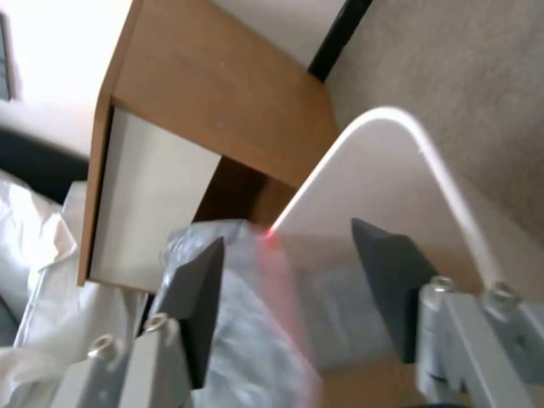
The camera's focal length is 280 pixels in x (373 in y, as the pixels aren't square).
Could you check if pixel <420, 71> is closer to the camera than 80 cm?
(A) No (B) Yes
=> (B)
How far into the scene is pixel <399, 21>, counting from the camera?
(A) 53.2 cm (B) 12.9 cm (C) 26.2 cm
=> (A)
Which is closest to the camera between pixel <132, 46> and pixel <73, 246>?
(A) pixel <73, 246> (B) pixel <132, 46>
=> (B)
